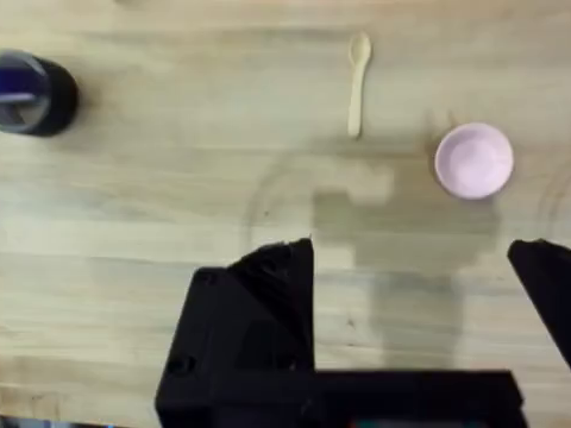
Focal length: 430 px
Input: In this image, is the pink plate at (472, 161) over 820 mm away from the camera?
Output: No.
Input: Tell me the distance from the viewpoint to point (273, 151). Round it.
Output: Around 50 cm.
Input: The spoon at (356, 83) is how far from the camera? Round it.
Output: Around 47 cm.
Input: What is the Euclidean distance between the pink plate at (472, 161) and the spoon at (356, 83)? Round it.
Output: Around 15 cm.
